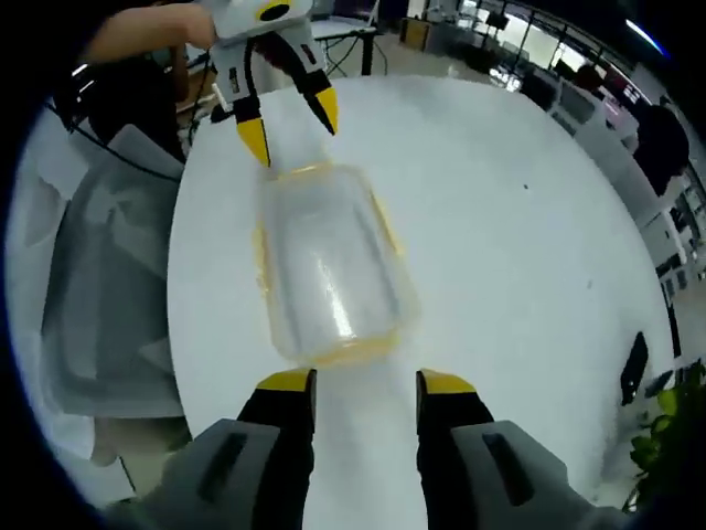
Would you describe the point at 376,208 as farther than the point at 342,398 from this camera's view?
Yes

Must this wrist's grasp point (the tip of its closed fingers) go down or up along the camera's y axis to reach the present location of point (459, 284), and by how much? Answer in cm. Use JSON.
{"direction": "up", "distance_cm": 3.8}

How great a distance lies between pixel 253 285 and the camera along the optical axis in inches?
9.32

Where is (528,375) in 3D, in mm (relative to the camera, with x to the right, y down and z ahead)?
(192, 124, 200)

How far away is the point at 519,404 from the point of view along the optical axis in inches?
7.33

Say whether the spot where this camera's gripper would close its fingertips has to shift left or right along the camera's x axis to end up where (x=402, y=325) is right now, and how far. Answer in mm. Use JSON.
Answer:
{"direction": "right", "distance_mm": 27}

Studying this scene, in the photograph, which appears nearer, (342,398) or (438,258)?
(342,398)

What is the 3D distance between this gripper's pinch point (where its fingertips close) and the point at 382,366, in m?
0.089

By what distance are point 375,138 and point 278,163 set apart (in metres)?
0.163

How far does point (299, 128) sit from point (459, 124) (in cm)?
32.1

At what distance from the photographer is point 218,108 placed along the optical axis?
0.377m

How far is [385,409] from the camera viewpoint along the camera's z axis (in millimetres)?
191

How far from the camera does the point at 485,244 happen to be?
0.878ft

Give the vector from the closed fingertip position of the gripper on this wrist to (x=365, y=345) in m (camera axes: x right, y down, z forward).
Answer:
(-0.009, 0.018, 0.088)

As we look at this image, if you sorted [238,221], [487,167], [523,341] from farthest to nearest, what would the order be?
[487,167]
[238,221]
[523,341]

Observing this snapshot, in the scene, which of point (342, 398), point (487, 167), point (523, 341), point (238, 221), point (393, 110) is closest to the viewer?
point (342, 398)

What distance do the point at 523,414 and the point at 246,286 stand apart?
13.72 inches

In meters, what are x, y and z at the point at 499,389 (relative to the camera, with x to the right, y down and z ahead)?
(0.146, 0.129, 0.196)

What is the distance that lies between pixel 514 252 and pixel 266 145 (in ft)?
1.030

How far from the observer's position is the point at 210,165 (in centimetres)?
32.3

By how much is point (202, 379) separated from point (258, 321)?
99 mm

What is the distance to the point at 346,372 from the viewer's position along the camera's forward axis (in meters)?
0.205

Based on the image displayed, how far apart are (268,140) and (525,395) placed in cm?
53.4

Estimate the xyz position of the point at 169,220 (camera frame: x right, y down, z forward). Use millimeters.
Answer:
(-339, -85, 298)

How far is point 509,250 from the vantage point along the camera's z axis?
0.266 metres

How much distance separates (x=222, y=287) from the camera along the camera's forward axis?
0.768 ft

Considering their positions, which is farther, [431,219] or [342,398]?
[431,219]
